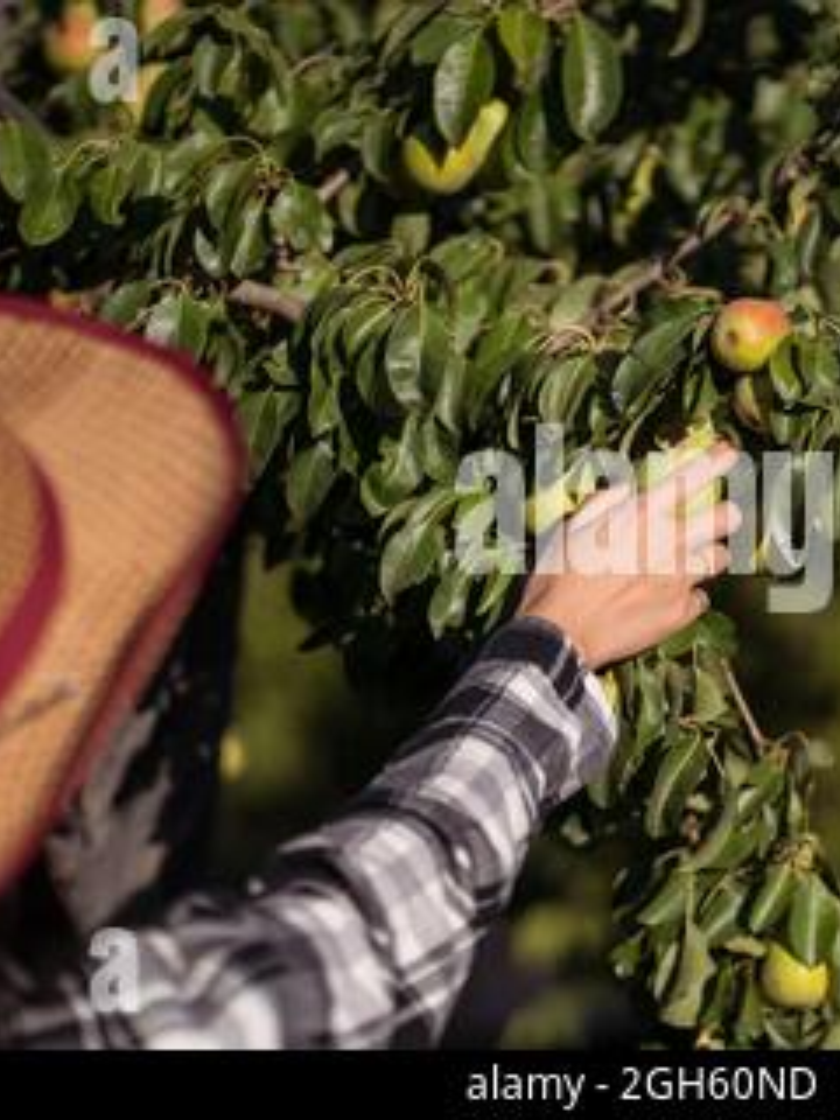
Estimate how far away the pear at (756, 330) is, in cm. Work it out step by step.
Edges: (711, 332), (791, 332)
Real size ≈ 6.9 cm
Apparent size = 791 - 711 = 80 px
Focal length ≈ 2690 px
Depth = focal length * real size / apparent size = 2690 * 6.9 / 80 = 232.0 cm
